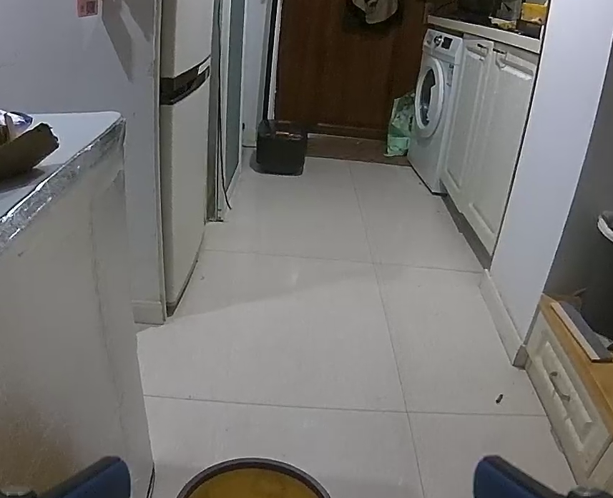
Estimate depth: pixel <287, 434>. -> About 3.9 feet from the camera.
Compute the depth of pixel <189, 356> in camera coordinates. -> 4.6 feet or so.
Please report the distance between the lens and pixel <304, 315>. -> The depth is 5.4 feet.
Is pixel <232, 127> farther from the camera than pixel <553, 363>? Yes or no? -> Yes
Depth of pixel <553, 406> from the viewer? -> Depth: 4.1 feet.
